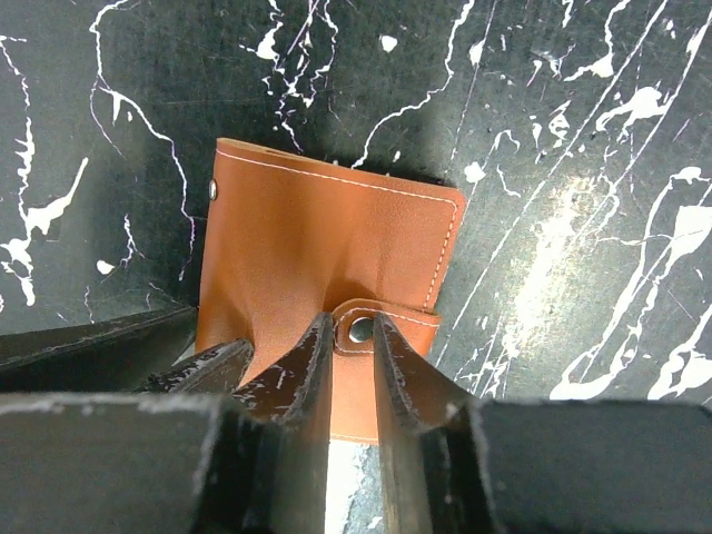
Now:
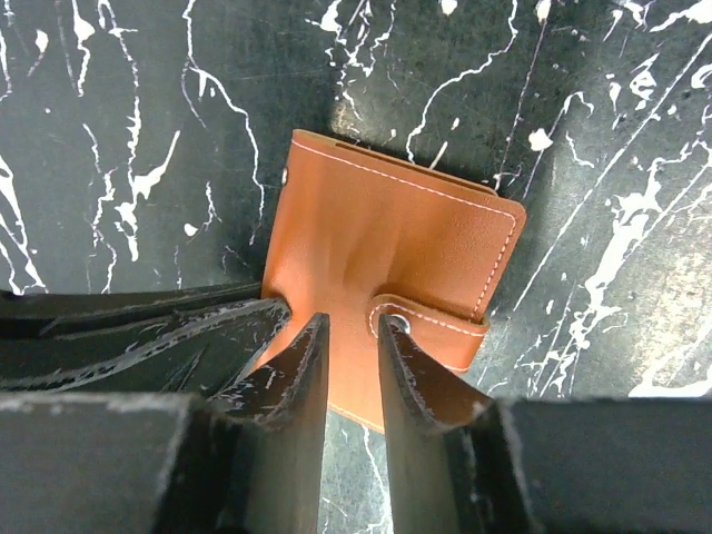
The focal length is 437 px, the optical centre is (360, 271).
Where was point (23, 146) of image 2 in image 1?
out of view
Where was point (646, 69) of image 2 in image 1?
[561, 113]
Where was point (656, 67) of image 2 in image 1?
[569, 111]
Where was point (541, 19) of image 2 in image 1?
[474, 63]
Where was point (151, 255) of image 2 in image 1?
[54, 297]
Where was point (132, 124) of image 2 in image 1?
[24, 148]
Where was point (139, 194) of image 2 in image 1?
[35, 228]
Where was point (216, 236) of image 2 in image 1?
[137, 273]
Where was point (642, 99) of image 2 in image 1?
[558, 138]
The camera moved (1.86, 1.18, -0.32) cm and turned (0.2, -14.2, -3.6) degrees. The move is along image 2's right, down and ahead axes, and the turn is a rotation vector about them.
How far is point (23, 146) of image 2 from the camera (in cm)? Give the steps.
In image 1: out of view, so can't triangulate
Depth by eye ≈ 18.8 cm
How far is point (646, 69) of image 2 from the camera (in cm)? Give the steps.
In image 1: (561, 113)
Lens distortion: small
Without the rotation = (561, 113) rotated by (-0.2, 14.2, 3.6) degrees = (724, 107)
Disparity in x = 724 - 646 = 78 px
Pixels from centre = 724 - 360 = 364 px
Depth = (focal length · move right - pixels from centre · move ahead) / disparity = (437 · 1.86 - 364 · (-0.32)) / 78 = (812.82 - (-116.48)) / 78 = 929.3 / 78 = 11.9 cm
